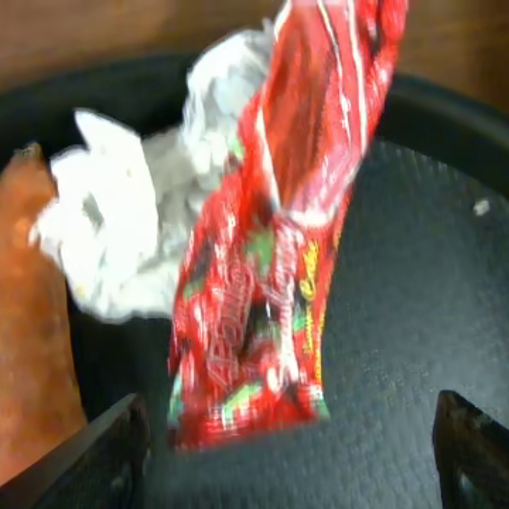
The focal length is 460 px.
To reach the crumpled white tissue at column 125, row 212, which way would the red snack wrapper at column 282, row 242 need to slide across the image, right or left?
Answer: Left.
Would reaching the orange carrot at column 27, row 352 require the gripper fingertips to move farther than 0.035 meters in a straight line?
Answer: Yes.
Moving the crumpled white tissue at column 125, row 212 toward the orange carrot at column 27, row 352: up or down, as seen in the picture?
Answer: Down.
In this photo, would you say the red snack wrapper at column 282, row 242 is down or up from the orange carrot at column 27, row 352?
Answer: Up.
